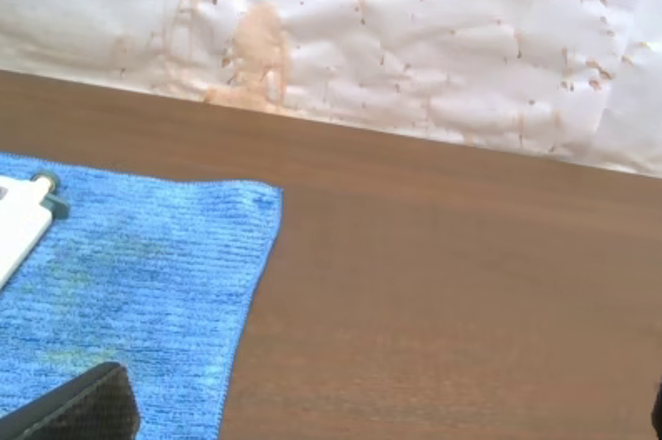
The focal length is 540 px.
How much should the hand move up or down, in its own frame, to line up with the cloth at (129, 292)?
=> 13.0 centimetres down
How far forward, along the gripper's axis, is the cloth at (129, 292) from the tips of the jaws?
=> 19.4 centimetres
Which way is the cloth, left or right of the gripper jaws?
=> left
